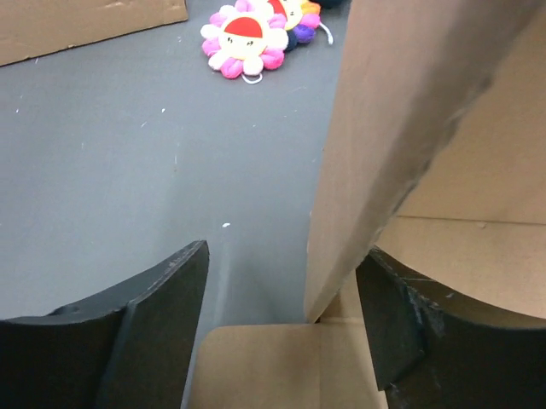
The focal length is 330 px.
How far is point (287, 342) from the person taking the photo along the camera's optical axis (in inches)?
6.15

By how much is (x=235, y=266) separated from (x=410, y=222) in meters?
0.10

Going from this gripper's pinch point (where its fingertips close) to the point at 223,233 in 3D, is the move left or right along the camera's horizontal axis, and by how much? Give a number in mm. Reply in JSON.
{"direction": "left", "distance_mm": 31}

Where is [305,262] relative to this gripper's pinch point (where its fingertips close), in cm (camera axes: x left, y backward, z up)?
(-1.4, -2.8, -1.1)

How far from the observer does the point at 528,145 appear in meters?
0.13

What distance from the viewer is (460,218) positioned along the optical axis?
18.8 centimetres

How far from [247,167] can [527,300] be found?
0.17 m

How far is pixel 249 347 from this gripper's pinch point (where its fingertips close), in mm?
50

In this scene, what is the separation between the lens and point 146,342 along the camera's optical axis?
85 millimetres

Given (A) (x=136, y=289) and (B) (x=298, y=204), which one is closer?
(A) (x=136, y=289)

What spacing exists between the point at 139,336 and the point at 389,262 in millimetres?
80

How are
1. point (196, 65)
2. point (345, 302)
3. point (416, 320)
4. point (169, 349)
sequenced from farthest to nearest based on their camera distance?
1. point (196, 65)
2. point (345, 302)
3. point (169, 349)
4. point (416, 320)

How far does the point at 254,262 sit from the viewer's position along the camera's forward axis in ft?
0.58

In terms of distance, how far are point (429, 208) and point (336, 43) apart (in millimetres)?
173

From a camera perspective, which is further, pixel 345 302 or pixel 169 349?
pixel 345 302

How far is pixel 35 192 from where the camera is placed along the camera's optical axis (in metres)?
0.20

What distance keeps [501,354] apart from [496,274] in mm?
148

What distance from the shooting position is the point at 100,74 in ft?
0.84

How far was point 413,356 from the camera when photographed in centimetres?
8.2

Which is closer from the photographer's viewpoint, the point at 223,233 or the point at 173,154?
the point at 223,233

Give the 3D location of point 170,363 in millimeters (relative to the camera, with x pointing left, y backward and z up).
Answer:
(33, -102, -49)

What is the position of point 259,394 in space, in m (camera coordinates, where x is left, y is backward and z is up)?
(0.008, -0.145, -0.083)

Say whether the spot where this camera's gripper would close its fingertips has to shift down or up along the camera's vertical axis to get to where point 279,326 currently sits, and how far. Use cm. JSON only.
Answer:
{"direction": "down", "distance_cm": 3.9}

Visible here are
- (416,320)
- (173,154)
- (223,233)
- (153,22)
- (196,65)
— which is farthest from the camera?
(153,22)

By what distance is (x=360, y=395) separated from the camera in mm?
145

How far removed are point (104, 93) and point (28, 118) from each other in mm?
54

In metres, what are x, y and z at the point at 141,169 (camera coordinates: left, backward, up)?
(0.086, -0.209, 0.022)
